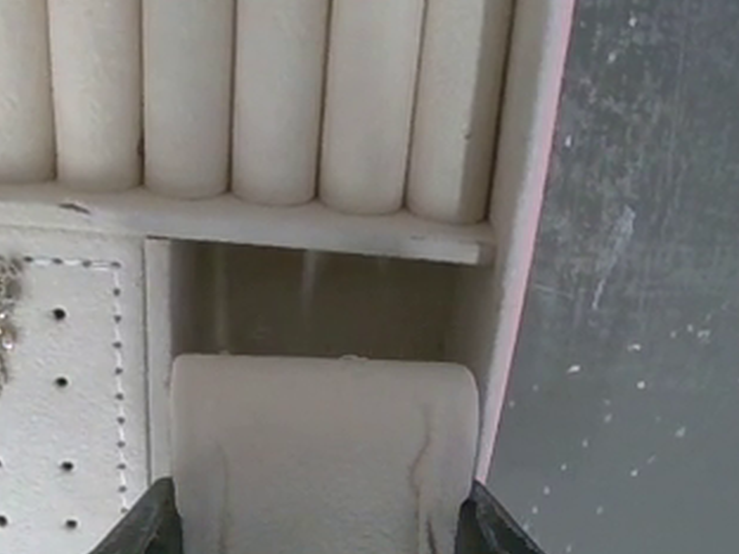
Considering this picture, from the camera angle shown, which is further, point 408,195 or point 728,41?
point 728,41

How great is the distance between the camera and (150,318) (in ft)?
0.470

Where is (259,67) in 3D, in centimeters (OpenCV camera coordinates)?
(-1.6, -3.0, 13.9)

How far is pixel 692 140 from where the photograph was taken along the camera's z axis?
21.6cm

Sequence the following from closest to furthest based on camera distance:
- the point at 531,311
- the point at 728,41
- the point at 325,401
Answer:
the point at 325,401 → the point at 728,41 → the point at 531,311

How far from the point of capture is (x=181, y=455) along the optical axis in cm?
12.8

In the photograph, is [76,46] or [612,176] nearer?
[76,46]

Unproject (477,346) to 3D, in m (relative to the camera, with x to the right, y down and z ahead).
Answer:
(0.017, 0.011, 0.149)

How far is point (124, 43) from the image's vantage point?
0.450ft

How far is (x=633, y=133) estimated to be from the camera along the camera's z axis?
21.5 centimetres

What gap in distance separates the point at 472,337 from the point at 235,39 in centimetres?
5.9

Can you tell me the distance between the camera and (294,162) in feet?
0.473

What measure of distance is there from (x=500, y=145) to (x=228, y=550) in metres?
0.071

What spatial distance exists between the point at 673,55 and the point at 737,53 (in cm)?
1.4

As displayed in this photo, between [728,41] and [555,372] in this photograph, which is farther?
[555,372]

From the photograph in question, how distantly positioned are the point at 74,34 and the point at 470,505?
0.087m

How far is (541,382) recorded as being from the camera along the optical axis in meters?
0.239

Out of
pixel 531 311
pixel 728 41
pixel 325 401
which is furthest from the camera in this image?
pixel 531 311

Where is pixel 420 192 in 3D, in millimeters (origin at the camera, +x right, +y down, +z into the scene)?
(8, -13, 147)

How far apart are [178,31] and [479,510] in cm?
8.0

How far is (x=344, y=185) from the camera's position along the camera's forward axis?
0.145 m

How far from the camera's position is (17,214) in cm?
13.6

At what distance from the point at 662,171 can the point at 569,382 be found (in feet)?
0.189
